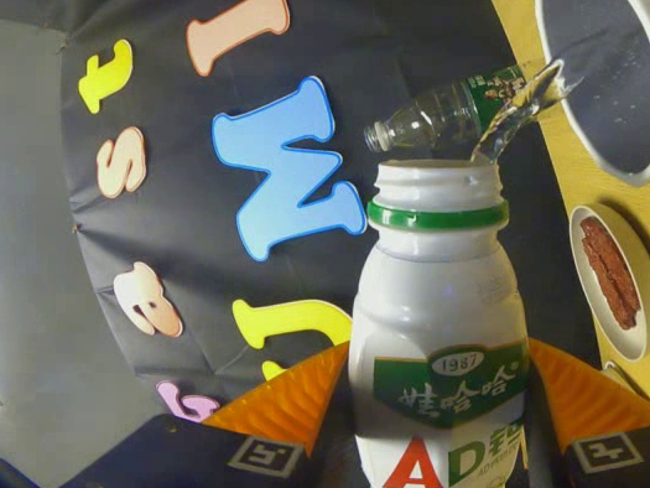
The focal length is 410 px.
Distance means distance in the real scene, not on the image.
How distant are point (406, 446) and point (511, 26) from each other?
718 millimetres

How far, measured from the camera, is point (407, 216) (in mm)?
98

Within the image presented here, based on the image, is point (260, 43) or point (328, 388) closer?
point (328, 388)

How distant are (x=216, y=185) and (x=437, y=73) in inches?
22.03

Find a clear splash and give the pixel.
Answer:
(525, 104)

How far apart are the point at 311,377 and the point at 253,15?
908 millimetres

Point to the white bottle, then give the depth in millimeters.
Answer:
(438, 338), 98 millimeters

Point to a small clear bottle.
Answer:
(438, 115)

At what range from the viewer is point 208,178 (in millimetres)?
915

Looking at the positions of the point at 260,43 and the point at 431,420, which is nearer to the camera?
the point at 431,420

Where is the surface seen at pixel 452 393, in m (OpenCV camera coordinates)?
(0.031, 0.047, 0.099)

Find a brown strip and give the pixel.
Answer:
(615, 283)

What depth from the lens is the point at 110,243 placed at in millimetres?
1107

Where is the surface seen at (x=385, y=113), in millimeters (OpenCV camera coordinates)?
(109, -286, 735)

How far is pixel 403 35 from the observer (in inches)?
26.73

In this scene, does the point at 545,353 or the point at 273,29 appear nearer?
the point at 545,353

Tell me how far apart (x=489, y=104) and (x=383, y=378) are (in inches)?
12.74

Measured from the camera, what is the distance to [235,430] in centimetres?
9.5

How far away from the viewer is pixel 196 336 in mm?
1052

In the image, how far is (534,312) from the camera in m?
0.726

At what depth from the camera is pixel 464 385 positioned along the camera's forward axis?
0.098 meters
